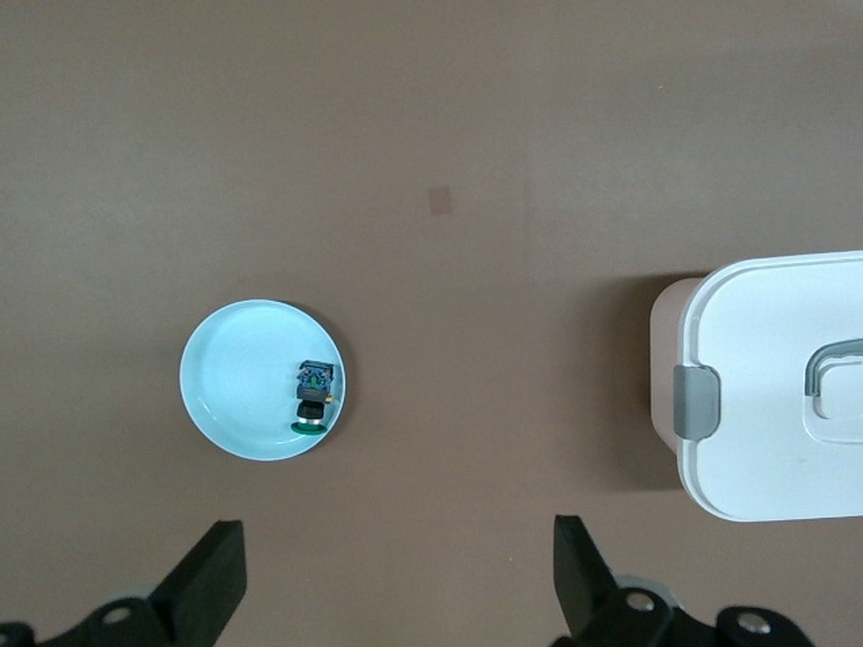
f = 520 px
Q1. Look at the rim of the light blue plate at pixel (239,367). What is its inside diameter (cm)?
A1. 16.7 centimetres

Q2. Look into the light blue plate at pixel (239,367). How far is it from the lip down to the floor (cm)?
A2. 1.6 centimetres

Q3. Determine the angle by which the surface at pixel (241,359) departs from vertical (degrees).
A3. 90 degrees

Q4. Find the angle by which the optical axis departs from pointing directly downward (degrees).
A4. 7 degrees

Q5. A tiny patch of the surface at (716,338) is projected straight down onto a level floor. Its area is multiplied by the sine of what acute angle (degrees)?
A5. 89 degrees

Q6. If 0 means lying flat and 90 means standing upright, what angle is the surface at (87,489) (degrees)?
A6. 0 degrees

